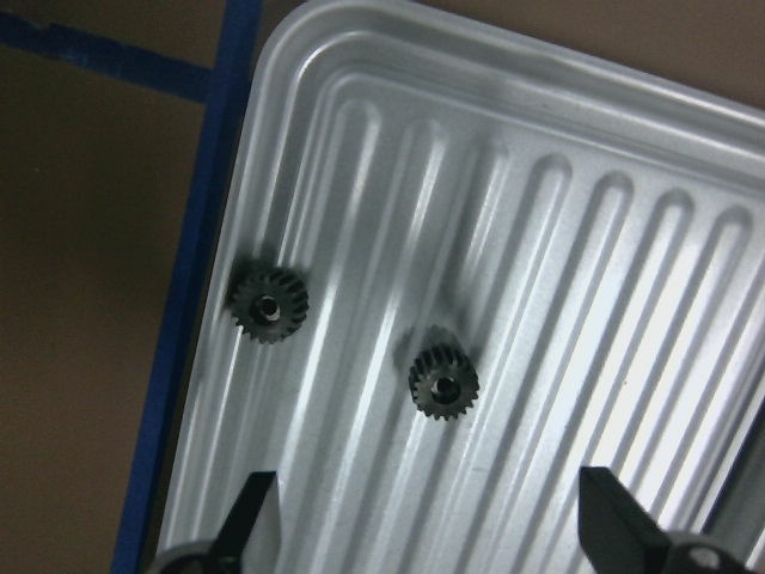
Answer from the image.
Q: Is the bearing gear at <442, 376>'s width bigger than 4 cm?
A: no
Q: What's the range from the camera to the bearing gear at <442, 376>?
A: 17.1 cm
